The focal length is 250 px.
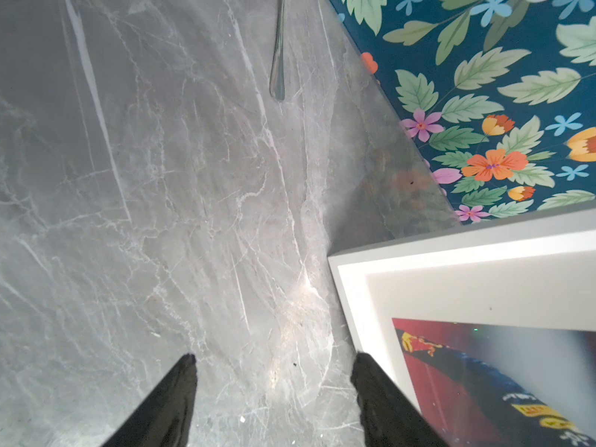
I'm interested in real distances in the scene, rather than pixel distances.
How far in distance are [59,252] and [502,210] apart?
661 mm

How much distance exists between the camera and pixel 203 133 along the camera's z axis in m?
0.195

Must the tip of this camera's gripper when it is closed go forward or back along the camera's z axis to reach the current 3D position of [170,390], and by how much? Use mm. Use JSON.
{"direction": "back", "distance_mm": 30}

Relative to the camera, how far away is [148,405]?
57mm

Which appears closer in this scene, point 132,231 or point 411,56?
point 132,231

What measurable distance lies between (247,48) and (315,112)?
91 millimetres

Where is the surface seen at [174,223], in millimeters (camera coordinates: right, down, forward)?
(-92, 0, 178)

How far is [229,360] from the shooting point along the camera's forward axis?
0.660ft

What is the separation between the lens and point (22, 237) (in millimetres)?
125

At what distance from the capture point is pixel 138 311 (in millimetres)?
160

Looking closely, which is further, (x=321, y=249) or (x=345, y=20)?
(x=345, y=20)

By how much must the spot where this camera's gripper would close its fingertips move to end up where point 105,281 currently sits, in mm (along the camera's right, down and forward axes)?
(-115, -17, 56)

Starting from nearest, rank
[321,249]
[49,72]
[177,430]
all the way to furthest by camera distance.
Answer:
[177,430] < [49,72] < [321,249]

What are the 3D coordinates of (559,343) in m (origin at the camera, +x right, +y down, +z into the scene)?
(0.163, 0.070, 0.169)

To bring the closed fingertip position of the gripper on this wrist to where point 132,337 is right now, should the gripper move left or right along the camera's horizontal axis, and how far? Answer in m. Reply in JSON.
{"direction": "left", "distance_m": 0.102}

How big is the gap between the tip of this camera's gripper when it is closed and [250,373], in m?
0.144

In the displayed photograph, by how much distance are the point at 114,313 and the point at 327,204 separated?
0.215 m

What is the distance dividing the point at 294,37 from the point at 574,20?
28.5cm

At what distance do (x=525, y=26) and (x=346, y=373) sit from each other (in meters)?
0.413

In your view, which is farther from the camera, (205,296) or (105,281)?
(205,296)

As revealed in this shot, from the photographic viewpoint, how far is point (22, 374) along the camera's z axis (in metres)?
0.123

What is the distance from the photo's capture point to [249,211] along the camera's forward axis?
219mm

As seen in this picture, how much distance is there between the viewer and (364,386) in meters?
0.086

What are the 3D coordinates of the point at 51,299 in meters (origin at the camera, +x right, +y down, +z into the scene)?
(-0.142, 0.041, 0.132)

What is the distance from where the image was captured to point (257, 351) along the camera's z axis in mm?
219

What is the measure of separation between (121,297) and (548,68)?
19.24 inches

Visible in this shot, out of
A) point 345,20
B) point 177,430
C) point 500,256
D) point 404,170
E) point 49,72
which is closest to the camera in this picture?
point 177,430
